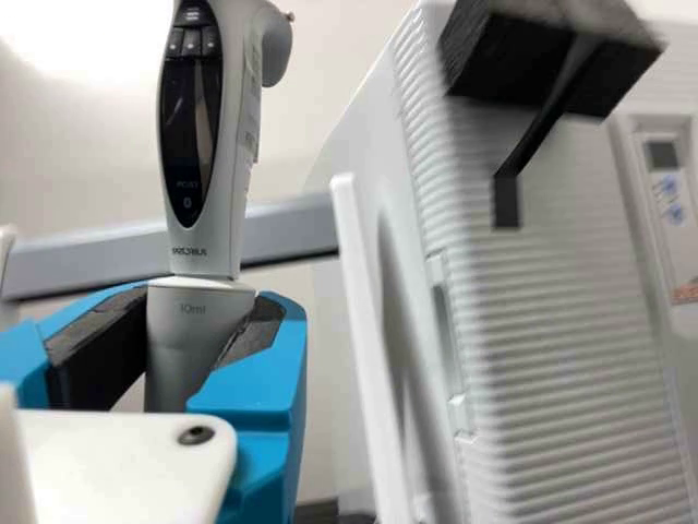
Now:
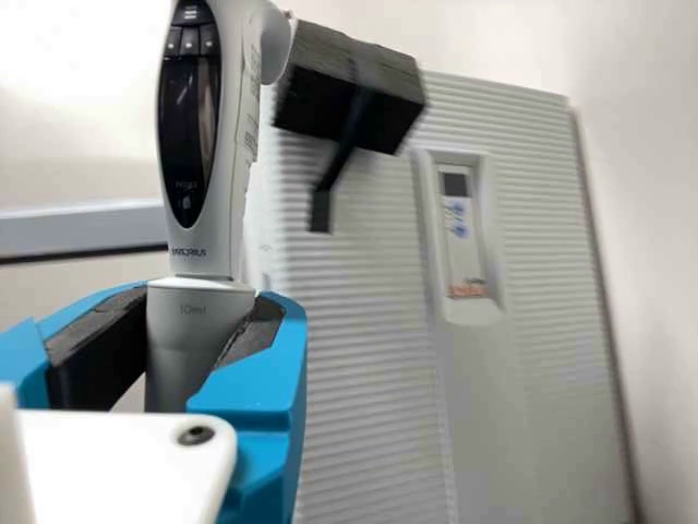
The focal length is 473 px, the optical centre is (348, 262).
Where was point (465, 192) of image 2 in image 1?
[676, 165]
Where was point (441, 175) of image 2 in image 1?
[645, 146]
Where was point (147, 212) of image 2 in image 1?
[283, 219]
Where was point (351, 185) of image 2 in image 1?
[540, 165]
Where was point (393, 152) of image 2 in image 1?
[603, 118]
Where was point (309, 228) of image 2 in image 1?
[494, 225]
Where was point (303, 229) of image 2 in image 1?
[488, 227]
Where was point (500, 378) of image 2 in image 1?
out of view
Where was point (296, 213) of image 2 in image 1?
[477, 207]
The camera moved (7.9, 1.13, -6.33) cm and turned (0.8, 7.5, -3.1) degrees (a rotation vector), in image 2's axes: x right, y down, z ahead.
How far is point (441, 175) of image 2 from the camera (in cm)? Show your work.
Same point in image 1: (645, 146)
Lens distortion: small
With the camera's turn undone = (645, 146) rotated by (-0.8, -7.5, 3.1) degrees = (569, 174)
Parallax in x = 569 - 441 = 128 px
Pixels from centre = 569 - 348 = 221 px
Depth = (focal length * move right - pixels from centre * move ahead) / parallax = (473 * 7.9 - 221 * (-6.33)) / 128 = (3736.7 - (-1398.93)) / 128 = 5135.63 / 128 = 40.1 cm
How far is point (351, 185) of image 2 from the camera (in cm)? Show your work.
Same point in image 1: (540, 165)
Lens distortion: small
With the camera's turn undone = (540, 165) rotated by (-0.8, -7.5, 3.1) degrees = (475, 184)
Parallax in x = 475 - 351 = 124 px
Pixels from centre = 475 - 348 = 127 px
Depth = (focal length * move right - pixels from centre * move ahead) / parallax = (473 * 7.9 - 127 * (-6.33)) / 124 = (3736.7 - (-803.91)) / 124 = 4540.61 / 124 = 36.6 cm
